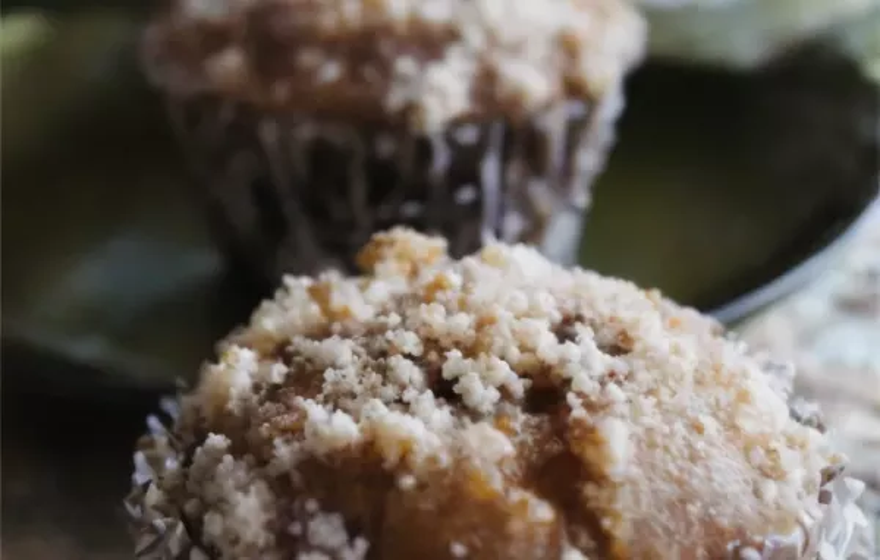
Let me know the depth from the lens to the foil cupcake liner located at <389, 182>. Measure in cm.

26.0 cm.

